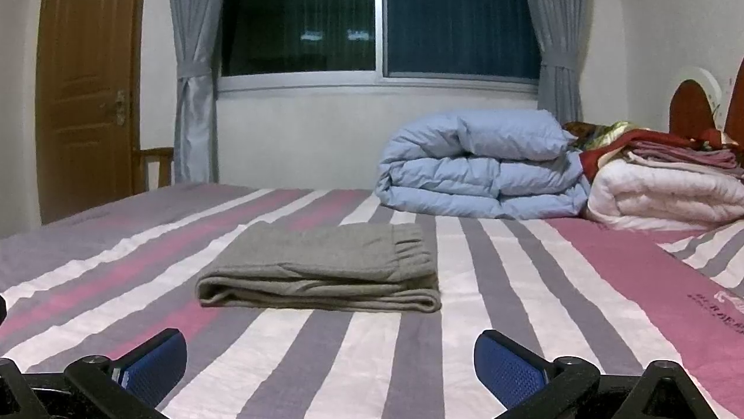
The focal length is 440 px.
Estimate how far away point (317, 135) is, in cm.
200.5
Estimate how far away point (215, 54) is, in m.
1.982
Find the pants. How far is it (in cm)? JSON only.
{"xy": [323, 271], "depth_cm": 50.6}
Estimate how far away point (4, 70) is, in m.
1.955
